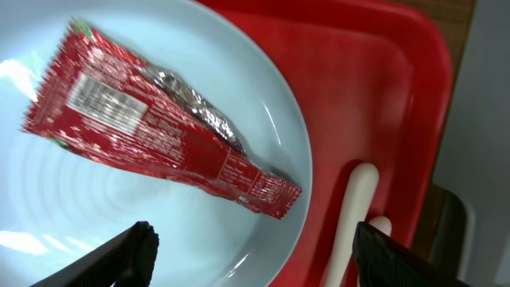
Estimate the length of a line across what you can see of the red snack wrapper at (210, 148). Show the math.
Physical size: about 13.8 cm
Endpoints: (47, 73), (301, 190)
Size in the image = sqrt((301 - 47)^2 + (190 - 73)^2) = 280 px
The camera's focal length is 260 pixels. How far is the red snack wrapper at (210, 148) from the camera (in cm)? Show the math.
Distance = focal length * physical size / size in the image = 260 * 13.8 / 280 = 12.8 cm
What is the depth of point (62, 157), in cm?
12.7
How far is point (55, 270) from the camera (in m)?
0.14
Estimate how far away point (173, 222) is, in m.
0.15
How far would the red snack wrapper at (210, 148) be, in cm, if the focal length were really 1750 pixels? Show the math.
Distance = focal length * physical size / size in the image = 1750 * 13.8 / 280 = 86.2 cm
